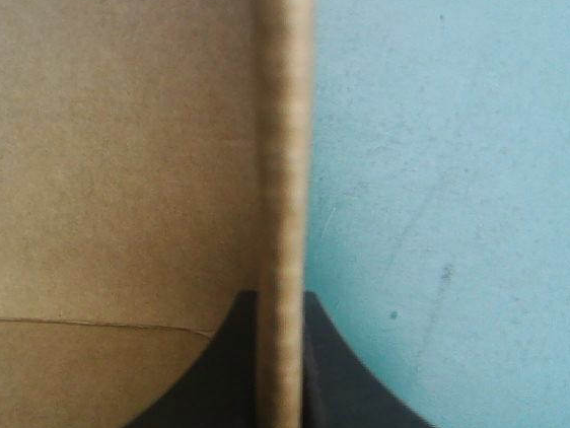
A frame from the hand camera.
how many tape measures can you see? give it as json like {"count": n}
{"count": 0}
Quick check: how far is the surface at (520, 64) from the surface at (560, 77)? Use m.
0.023 metres
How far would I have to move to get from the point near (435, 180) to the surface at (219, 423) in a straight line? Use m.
0.242 metres
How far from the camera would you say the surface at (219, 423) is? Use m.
0.069 metres
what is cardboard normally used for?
packing and shipping things
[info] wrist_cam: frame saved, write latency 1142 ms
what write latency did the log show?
the log showed a write latency of 1142 ms.
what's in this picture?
a close-up of brown cardboard with a blurry vertical edge down the middle, a scuffed light blue surface on the right, and dark gripper parts at the bottom.
